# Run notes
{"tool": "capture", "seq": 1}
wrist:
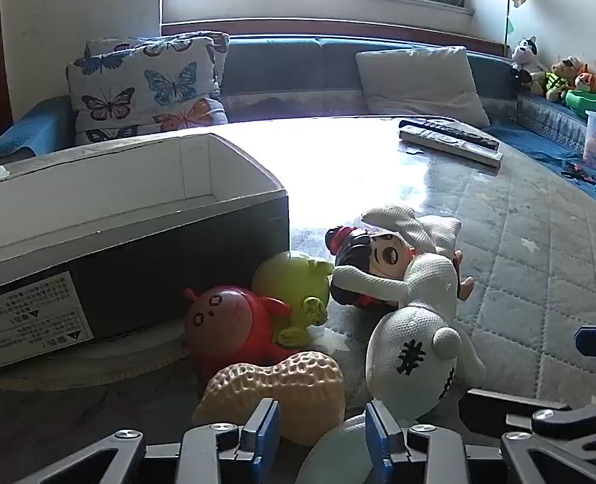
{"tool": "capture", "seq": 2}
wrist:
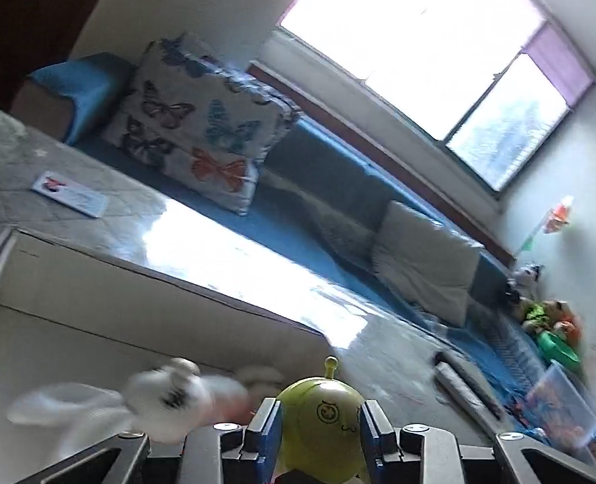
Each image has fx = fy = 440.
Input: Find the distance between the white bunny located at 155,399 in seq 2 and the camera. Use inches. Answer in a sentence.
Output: The depth is 9.2 inches.
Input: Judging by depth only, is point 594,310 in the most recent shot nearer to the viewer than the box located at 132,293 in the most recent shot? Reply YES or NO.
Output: NO
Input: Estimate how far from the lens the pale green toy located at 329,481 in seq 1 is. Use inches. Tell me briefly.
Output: Depth: 6.6 inches.
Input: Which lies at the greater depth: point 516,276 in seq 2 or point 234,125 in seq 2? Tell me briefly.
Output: point 516,276 in seq 2
